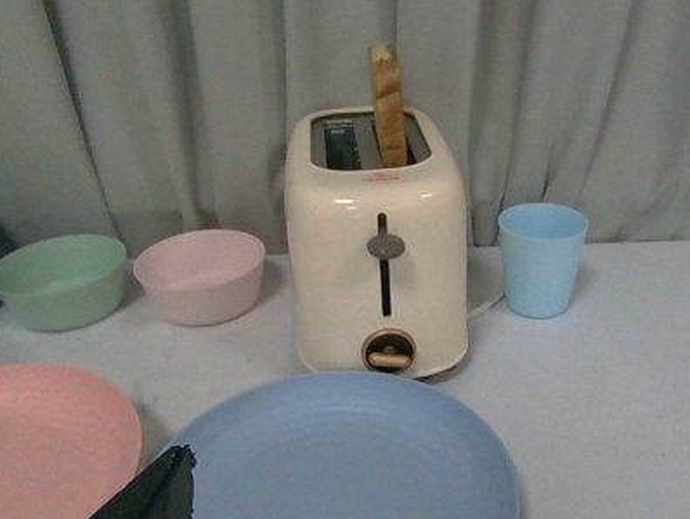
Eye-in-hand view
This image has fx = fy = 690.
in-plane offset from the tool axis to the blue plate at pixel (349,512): 0.03 m to the left, then 0.26 m down.
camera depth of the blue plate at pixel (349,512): 0.43 m.
